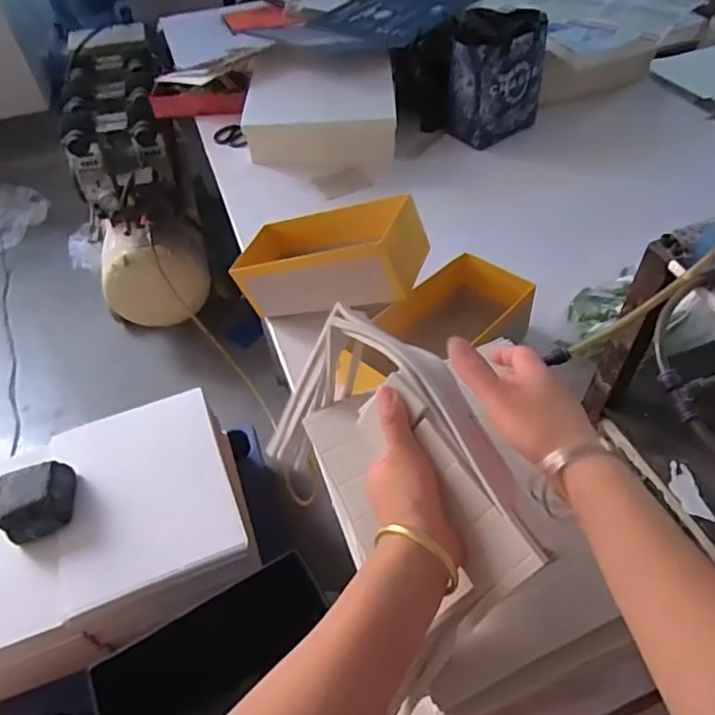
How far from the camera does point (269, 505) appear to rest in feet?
4.992

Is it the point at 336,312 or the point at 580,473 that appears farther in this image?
the point at 336,312

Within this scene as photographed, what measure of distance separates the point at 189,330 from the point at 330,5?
1182mm

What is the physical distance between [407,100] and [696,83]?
1355mm

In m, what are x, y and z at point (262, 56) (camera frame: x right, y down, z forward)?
(-0.231, -0.731, 1.389)

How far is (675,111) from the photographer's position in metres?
1.397

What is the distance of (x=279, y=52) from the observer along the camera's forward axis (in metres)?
1.397

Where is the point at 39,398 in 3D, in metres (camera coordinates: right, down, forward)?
(-1.096, 0.141, 1.973)

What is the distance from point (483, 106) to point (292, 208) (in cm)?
48.8

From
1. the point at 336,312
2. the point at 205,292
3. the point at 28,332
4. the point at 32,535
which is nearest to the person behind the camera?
the point at 336,312

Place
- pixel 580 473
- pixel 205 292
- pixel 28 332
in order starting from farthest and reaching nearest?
pixel 28 332 > pixel 205 292 > pixel 580 473

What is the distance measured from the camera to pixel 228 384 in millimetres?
2175

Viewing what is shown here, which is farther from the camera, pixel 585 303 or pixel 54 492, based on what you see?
pixel 54 492

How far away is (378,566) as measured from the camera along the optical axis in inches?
14.37

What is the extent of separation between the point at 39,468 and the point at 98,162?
3.078 feet

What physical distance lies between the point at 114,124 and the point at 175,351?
2.632 ft

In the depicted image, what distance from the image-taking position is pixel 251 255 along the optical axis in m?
1.034

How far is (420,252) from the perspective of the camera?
0.943 metres

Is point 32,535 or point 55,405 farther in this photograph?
point 55,405

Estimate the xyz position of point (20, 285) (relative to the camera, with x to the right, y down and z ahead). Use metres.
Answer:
(-1.290, -0.274, 2.186)

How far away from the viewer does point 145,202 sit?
1669 millimetres

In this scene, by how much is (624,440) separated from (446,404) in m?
0.515

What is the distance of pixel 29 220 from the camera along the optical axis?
2.370 metres
